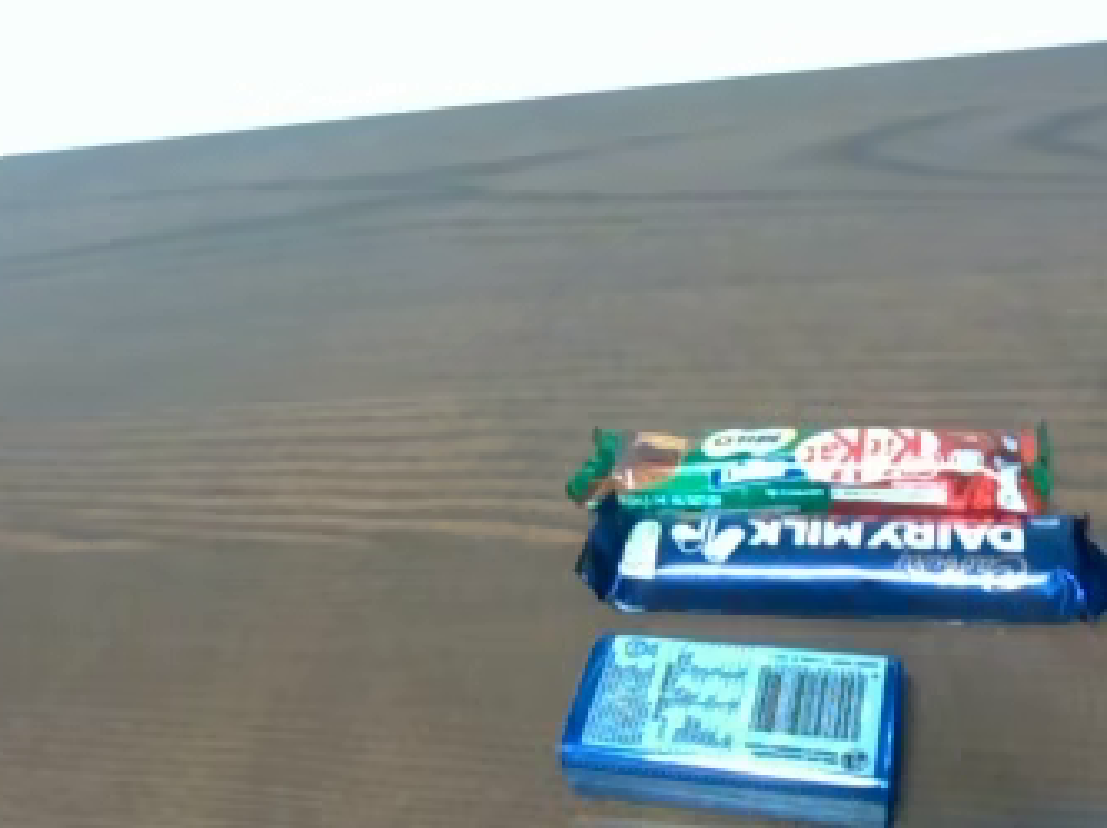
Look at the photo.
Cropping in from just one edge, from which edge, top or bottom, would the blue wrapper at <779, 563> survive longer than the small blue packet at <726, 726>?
bottom
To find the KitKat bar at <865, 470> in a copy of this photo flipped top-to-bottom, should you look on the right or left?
right
